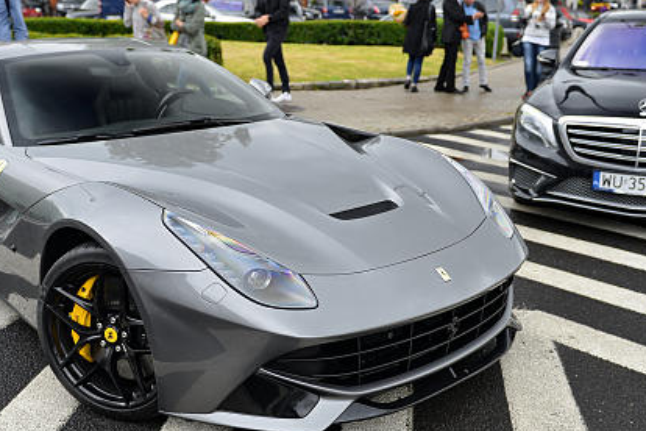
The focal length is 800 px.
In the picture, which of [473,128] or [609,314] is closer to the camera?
[609,314]

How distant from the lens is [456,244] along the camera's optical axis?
121 inches

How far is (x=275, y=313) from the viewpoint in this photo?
2.57 meters

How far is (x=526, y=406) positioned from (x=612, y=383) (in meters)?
0.48

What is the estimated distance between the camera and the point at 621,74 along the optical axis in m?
6.30

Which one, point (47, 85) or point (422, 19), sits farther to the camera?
point (422, 19)

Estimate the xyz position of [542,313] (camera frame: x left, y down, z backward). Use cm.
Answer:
(-116, 51, -420)

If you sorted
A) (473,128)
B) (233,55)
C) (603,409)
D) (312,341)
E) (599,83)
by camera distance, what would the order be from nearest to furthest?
(312,341) → (603,409) → (599,83) → (473,128) → (233,55)

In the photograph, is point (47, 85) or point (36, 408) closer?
point (36, 408)

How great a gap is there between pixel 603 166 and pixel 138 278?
3723mm

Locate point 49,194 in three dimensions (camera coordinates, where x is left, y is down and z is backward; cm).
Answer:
(110, -8, -321)

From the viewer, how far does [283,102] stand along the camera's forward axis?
11861mm

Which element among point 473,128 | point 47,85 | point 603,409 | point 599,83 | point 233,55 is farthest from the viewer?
point 233,55

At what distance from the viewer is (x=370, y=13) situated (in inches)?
1382

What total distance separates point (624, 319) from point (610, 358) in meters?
0.55

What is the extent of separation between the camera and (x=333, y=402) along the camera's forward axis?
2642 mm

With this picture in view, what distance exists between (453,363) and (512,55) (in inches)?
821

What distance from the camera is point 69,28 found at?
18970mm

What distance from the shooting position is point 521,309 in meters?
4.23

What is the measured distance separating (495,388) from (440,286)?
793 millimetres

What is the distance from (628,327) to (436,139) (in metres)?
5.59

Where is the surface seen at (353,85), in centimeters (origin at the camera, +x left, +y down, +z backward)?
(-54, -228, -1403)

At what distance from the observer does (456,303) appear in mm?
2787
